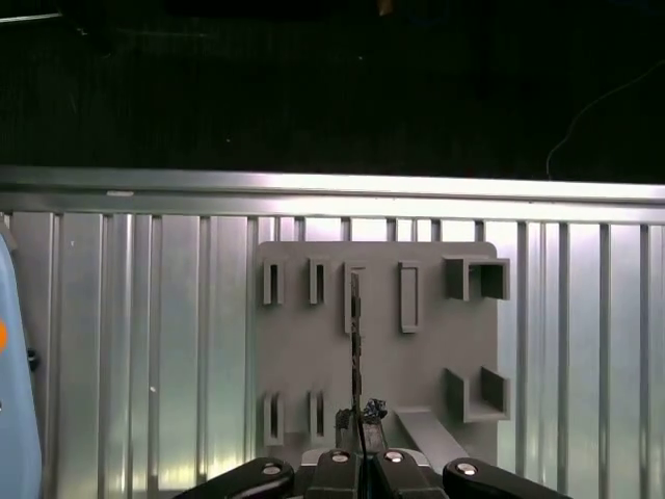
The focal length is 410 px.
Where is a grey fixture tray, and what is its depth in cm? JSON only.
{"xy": [428, 293], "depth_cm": 35.2}
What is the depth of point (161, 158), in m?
1.116
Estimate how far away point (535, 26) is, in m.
1.224
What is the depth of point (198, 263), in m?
0.344
